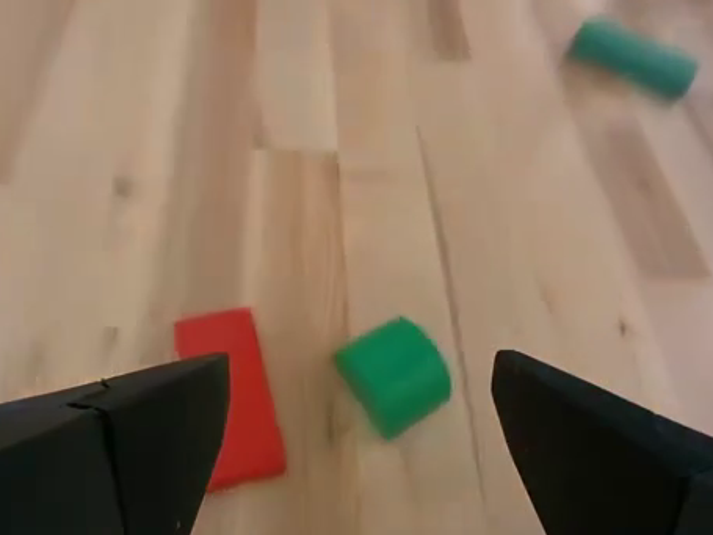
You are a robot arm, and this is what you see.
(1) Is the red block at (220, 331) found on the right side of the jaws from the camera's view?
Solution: no
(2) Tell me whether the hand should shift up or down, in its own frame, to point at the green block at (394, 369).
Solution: down
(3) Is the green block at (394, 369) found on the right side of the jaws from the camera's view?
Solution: yes
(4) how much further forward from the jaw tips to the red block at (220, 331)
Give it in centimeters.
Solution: 7 cm
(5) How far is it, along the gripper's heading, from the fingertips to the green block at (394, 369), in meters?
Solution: 0.07 m
